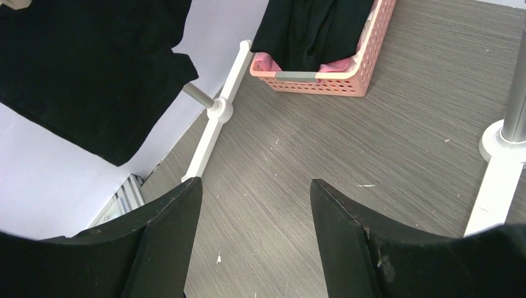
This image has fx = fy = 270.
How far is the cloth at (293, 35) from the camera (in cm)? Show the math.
Actual size ≈ 18.5 cm
Edge pixels: (255, 35), (360, 35)
Size in pixels = 360 - 255 = 105 px
Depth = focal length * actual size / size in pixels = 270 * 18.5 / 105 = 47.6 cm
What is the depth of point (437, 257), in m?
0.05
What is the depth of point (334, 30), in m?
0.44
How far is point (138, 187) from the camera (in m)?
0.71
